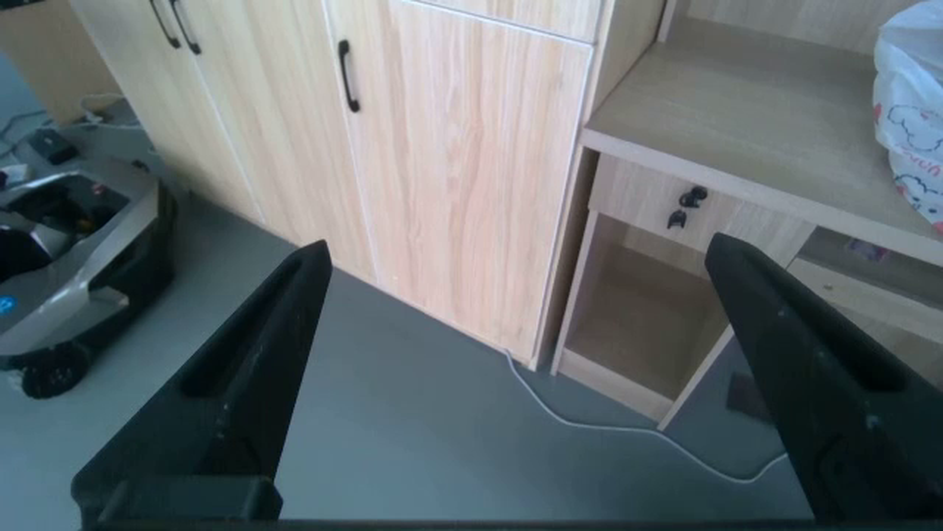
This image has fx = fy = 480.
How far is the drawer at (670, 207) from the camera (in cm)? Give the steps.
True span ≈ 28.1 cm
Edges: (594, 181), (796, 251)
Apparent span = sqrt((796 - 594)^2 + (251 - 181)^2) = 214 px
Distance from the camera = focal length * true span / apparent span = 480 * 28.1 / 214 = 63.0 cm
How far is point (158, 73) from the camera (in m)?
1.09
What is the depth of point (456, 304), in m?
1.06
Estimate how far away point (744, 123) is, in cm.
67.1
